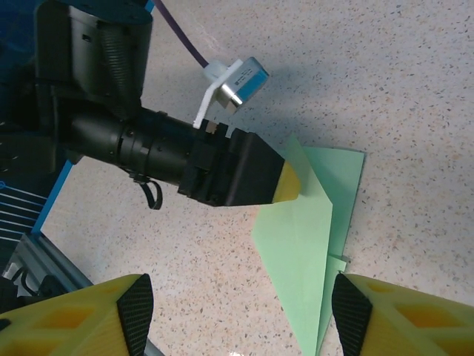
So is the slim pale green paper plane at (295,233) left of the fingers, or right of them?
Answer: Right, as far as I can tell.
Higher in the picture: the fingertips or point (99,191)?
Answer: In the picture, point (99,191) appears higher than the fingertips.
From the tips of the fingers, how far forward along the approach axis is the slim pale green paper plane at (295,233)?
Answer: 167 mm from the fingertips.
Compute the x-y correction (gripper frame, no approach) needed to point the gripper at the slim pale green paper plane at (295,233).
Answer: Shift 54 mm right and 101 mm down.
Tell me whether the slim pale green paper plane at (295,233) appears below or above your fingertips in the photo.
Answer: The slim pale green paper plane at (295,233) appears above the fingertips in the photo.
